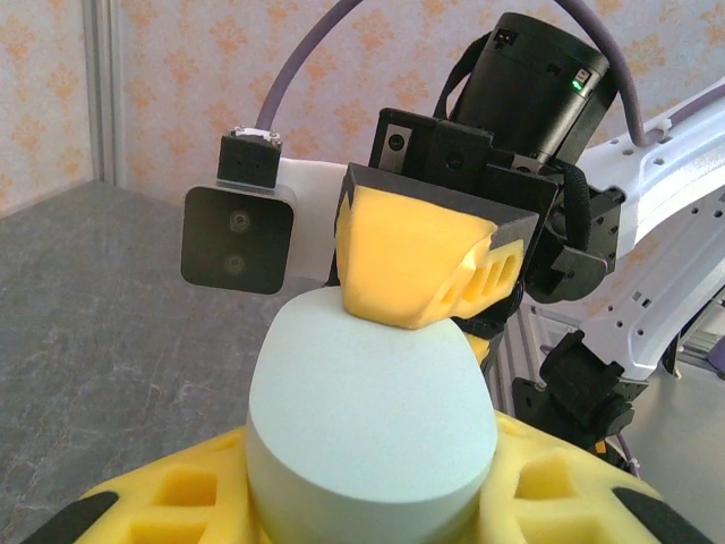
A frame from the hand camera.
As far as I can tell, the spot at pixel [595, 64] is 19.3 centimeters from the camera.
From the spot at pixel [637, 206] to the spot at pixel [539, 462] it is 24.3 centimeters.
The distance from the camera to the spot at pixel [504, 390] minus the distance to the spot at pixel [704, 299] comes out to 20.2 centimeters.
